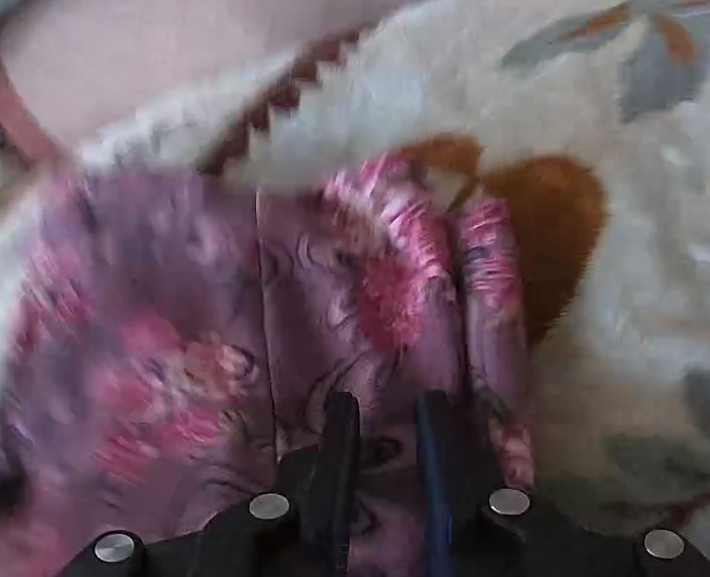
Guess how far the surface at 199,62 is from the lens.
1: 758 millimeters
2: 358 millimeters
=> 2
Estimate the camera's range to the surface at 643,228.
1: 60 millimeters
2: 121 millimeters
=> 2
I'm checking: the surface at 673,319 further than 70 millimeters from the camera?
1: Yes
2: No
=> 1
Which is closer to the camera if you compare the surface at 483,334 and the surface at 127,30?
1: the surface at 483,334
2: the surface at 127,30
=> 1
